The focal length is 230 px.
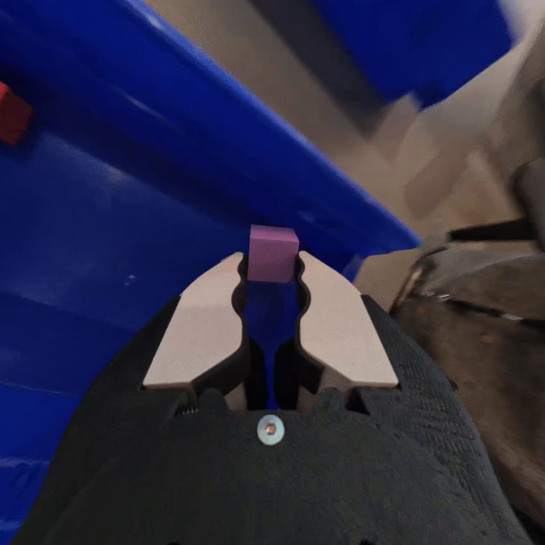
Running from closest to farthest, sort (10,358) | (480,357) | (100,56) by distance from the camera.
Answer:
1. (100,56)
2. (10,358)
3. (480,357)

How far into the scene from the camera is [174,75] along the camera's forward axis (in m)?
0.09

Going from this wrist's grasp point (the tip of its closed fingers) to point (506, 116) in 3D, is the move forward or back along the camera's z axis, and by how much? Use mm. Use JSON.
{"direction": "forward", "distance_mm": 1260}

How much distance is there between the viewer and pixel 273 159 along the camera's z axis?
0.11 meters

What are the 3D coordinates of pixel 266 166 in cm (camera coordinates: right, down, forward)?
(-0.3, -5.6, 12.2)

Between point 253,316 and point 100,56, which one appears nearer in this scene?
point 100,56

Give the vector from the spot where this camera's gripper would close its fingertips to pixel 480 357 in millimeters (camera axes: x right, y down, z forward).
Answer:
(264, 117, 145)

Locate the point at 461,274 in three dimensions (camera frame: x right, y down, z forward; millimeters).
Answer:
(295, 4, 358)

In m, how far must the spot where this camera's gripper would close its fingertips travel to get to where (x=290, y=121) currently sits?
0.13

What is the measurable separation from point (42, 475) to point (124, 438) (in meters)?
0.13

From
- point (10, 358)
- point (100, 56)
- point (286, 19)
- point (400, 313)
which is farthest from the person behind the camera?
point (400, 313)

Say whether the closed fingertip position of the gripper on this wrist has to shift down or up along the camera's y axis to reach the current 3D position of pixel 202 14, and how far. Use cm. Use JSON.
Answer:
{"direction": "up", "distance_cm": 17.2}

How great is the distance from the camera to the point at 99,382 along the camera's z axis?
63 mm

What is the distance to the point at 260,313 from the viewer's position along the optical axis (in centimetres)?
21.5

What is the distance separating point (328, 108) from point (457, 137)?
183mm

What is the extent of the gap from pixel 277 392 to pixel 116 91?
9.54 inches

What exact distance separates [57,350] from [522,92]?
241.9 cm

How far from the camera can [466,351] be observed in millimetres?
299

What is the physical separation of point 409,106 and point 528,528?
44.0cm

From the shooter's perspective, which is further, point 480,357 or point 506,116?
point 506,116

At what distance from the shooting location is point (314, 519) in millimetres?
38

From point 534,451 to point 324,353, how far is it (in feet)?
1.10

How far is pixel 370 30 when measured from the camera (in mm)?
178

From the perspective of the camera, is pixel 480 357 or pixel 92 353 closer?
pixel 92 353

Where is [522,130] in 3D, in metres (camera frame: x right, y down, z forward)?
(1.622, -0.921, 1.486)

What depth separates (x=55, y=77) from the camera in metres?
0.12

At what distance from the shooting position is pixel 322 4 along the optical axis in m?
0.18
